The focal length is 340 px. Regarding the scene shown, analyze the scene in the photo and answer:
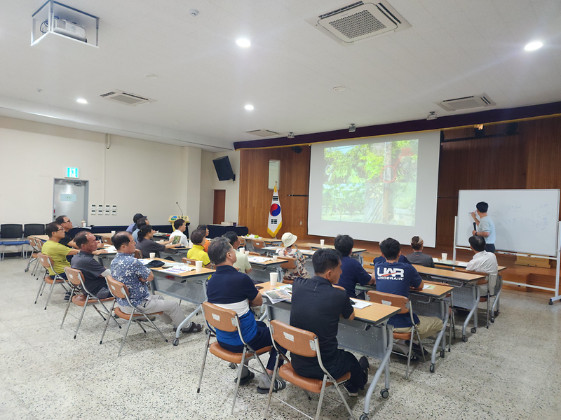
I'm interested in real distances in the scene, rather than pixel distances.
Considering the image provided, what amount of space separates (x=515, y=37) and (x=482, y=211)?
10.2 ft

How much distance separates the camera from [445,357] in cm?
345

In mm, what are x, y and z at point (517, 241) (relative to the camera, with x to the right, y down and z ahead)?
(4312, 569, 6207)

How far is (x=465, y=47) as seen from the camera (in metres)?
4.36

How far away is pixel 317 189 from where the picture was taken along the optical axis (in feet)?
32.3

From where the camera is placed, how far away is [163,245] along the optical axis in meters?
5.40

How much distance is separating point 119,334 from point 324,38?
4.29 meters

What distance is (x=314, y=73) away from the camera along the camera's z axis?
541cm

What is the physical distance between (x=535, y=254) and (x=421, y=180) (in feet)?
8.77

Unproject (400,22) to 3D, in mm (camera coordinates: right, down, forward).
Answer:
(1351, -2107, 3826)

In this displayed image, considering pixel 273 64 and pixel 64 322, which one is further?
pixel 273 64

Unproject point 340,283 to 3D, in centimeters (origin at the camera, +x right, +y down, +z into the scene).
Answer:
(59, 73, 338)

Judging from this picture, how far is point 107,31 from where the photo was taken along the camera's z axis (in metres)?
4.26

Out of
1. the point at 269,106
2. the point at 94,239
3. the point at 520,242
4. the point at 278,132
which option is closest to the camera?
the point at 94,239

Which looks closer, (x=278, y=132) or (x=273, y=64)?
(x=273, y=64)

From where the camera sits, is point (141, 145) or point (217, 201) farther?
point (217, 201)

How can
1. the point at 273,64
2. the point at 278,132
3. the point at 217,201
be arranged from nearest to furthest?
the point at 273,64
the point at 278,132
the point at 217,201

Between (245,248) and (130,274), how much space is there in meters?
4.57

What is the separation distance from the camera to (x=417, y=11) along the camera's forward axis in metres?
3.62

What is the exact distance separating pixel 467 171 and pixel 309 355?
7.80 metres

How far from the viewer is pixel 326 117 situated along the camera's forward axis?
8.02m

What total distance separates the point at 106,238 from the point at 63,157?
139 inches

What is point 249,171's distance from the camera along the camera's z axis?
11359 millimetres
